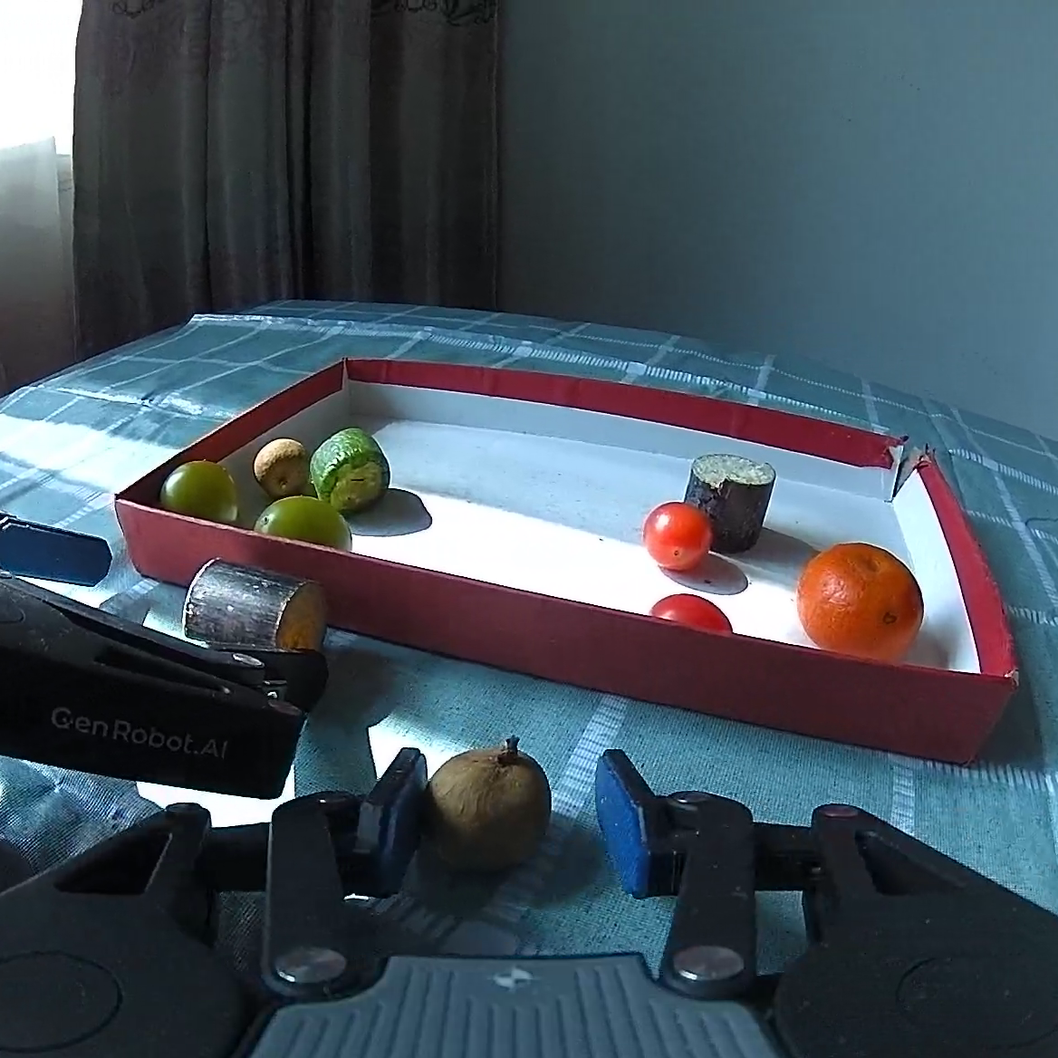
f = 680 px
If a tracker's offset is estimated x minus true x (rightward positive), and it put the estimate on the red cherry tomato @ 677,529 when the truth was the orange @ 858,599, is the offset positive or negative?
negative
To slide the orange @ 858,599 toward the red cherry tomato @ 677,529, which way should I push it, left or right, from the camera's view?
left
